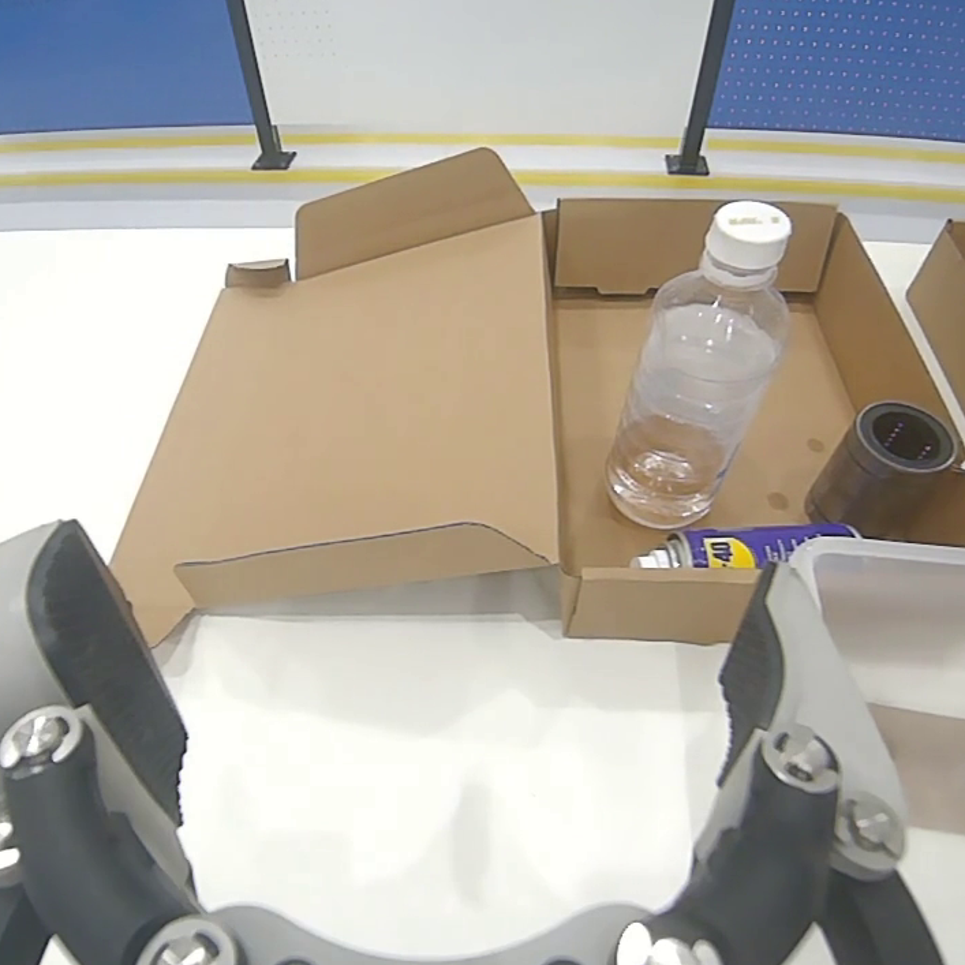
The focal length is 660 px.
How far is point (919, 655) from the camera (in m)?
0.329
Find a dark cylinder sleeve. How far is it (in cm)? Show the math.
Location: (898, 449)
Opposite edges: (839, 445), (922, 500)
Apparent size = √((922 − 839)² + (500 − 445)²) = 100 px
True size ≈ 5.0 cm
Distance = focal length × true size ÷ apparent size = 660 × 5.0 ÷ 100 = 33.0 cm
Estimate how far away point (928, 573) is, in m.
0.268
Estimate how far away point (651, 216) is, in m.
0.473
